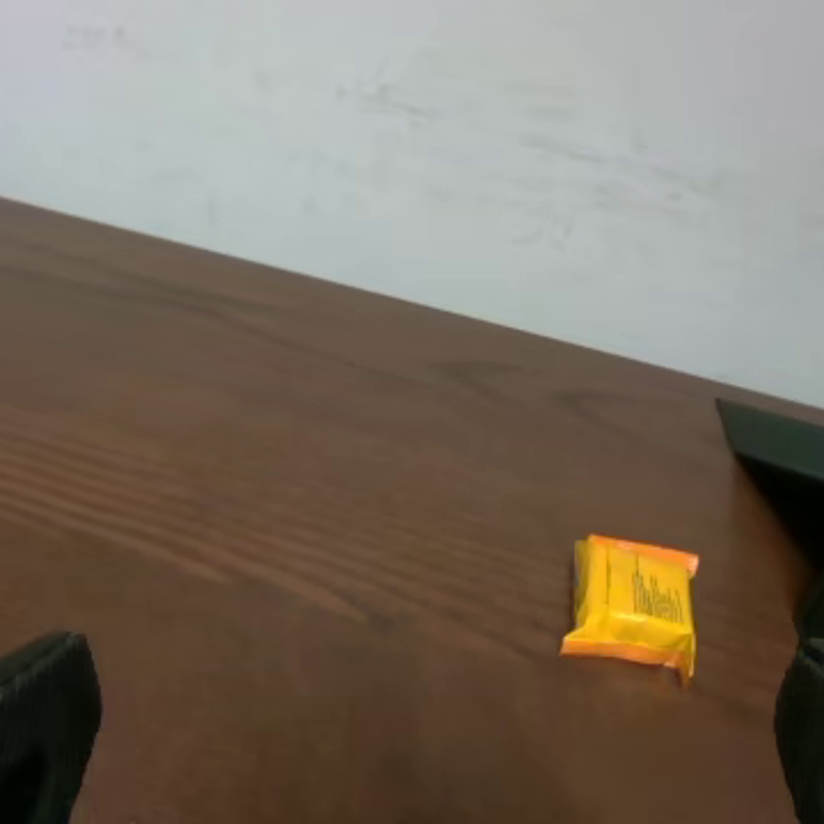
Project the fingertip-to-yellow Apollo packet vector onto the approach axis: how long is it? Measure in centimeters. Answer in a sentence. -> Looking down the gripper's axis, the fingertips are behind the yellow Apollo packet by 19.2 cm.
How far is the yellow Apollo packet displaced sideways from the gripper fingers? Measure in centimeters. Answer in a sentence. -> Compared with the fingertips, the yellow Apollo packet sits off to the side by 9.1 cm to the right.
